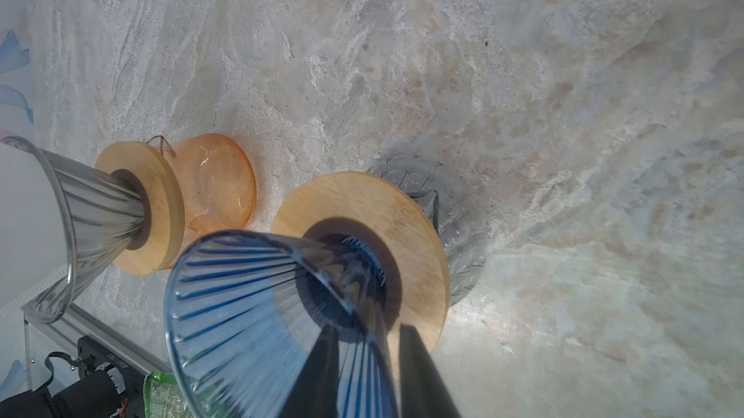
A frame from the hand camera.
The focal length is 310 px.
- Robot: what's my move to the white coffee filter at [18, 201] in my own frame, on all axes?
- Left by 18.0cm, up by 0.0cm, forward by 7.5cm.
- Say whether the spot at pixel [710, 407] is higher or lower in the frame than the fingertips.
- Lower.
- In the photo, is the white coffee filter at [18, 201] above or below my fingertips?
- Above.
